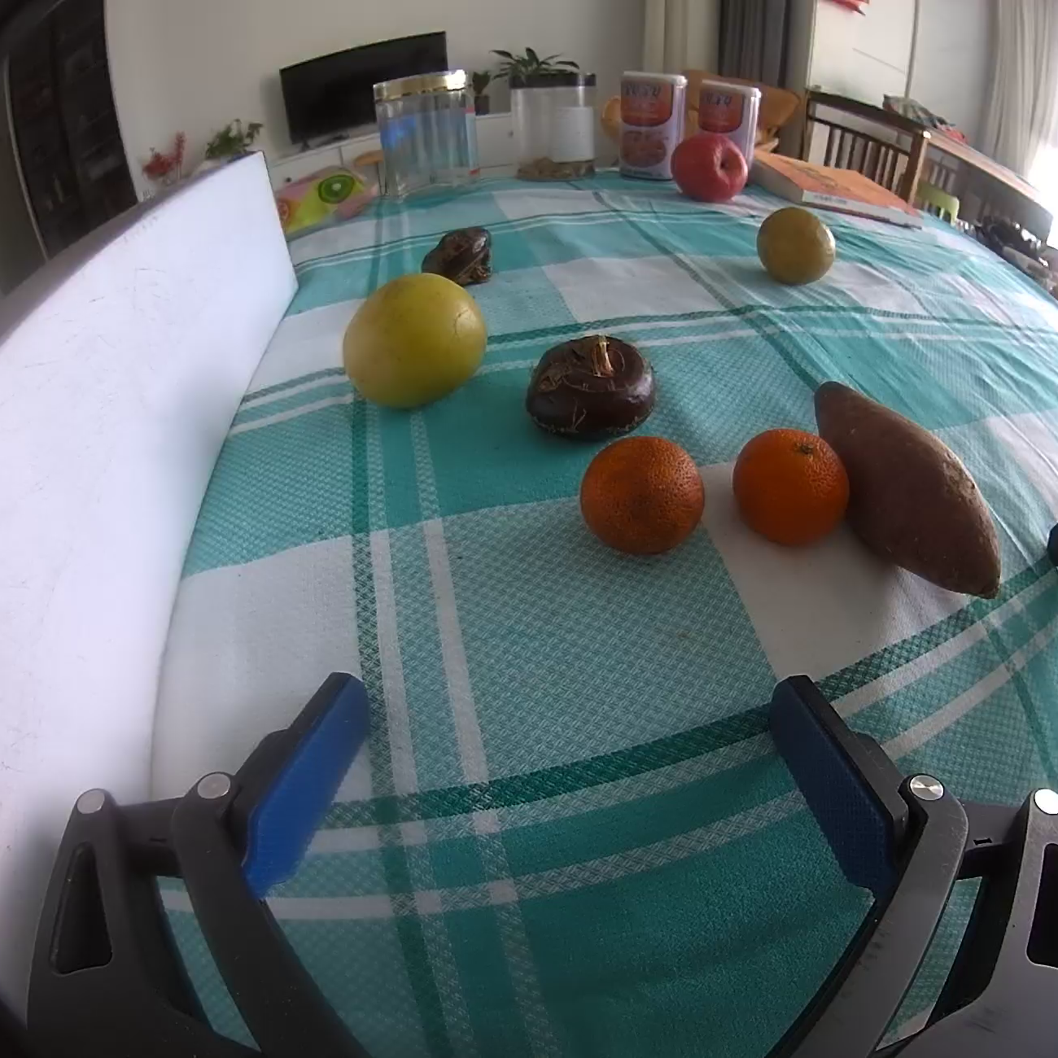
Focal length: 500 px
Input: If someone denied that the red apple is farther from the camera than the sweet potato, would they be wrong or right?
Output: wrong
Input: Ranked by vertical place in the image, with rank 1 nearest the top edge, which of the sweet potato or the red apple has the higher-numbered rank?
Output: the sweet potato
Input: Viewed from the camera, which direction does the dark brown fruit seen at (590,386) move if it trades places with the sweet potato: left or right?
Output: right
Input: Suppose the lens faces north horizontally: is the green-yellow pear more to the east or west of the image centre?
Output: east
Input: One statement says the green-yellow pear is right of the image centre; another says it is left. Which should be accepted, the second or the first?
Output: the first
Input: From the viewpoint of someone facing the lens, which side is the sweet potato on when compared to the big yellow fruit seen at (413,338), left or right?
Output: left
